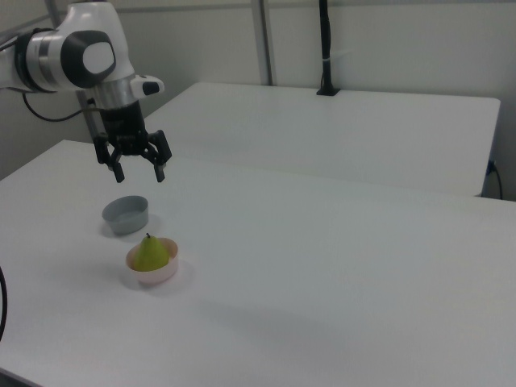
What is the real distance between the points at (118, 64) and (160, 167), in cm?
21.2
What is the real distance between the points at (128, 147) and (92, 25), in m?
0.24
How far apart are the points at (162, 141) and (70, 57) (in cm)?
24.5
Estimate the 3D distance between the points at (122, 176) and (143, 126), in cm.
13.4
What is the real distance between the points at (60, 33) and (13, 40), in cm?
9.3
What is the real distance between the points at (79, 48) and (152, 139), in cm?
22.5
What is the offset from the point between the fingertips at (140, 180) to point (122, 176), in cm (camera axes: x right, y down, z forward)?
-4.1, -0.7, 1.1
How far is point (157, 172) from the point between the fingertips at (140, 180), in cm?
5.5
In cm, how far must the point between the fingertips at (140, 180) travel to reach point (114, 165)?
5.9
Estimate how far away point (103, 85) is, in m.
0.87
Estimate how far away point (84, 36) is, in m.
0.78
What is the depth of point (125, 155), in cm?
97.1
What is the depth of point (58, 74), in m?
0.77
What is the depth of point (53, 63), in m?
0.76
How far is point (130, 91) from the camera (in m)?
0.89
